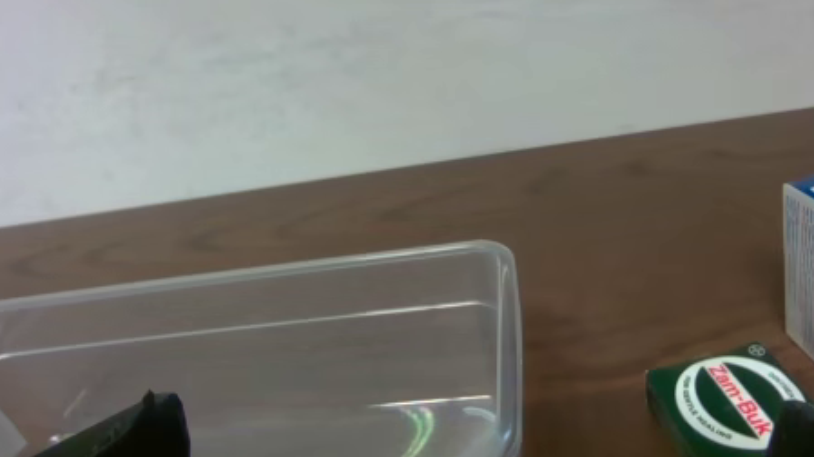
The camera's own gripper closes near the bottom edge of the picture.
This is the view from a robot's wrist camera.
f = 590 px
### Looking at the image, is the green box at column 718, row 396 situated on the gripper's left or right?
right

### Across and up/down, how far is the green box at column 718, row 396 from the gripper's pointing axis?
4 inches right / 4 inches down

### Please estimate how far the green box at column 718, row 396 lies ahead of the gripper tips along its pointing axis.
about 6 inches

